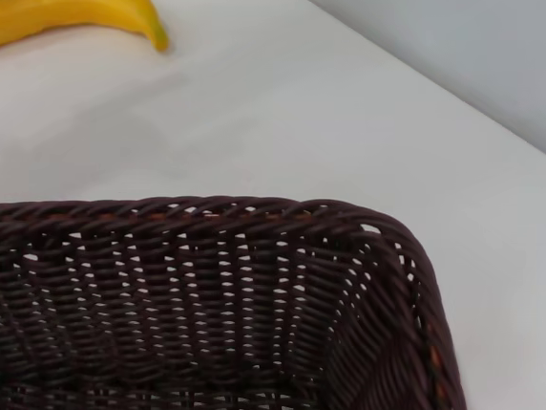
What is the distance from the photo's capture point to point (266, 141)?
1.383 feet

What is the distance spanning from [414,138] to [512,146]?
0.072 m

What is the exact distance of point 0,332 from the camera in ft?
0.910

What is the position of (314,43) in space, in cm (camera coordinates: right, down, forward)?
(3.6, -13.9, 49.9)

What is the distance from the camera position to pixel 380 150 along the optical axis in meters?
0.420

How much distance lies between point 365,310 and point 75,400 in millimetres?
160

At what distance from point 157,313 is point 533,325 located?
0.710ft

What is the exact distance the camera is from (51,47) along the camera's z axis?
48.4cm

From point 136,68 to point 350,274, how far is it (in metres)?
0.296

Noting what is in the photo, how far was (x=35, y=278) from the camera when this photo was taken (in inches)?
10.10

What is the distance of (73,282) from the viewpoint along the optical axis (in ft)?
0.853

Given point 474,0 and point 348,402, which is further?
point 474,0

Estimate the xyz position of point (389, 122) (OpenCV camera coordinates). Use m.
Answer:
(0.089, -0.062, 0.439)

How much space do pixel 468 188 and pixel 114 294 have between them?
254 millimetres

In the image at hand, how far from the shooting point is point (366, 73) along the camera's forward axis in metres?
0.476

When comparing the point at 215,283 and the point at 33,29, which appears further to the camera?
the point at 33,29

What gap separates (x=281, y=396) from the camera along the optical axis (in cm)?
30.5

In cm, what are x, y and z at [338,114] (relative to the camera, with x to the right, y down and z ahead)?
(5.0, -7.0, 44.3)

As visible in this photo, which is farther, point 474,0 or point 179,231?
point 474,0

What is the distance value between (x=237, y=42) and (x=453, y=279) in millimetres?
271

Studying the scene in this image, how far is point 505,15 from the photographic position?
385mm
